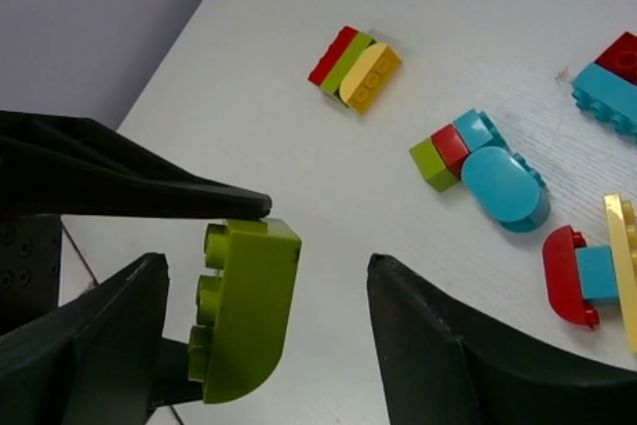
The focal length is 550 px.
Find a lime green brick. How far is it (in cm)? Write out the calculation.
Position in the image: (244, 304)
Edge pixels: (197, 304), (287, 318)
Size in pixels = √((287 − 197)² + (318 − 304)²) = 91 px
True size ≈ 2.4 cm
Distance from the camera = focal length × true size / size in pixels = 550 × 2.4 / 91 = 14.5 cm
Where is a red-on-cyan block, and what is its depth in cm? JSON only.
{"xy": [636, 60], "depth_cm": 36.2}
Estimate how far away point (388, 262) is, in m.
0.13
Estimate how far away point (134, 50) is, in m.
0.77
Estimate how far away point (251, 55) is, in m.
0.64
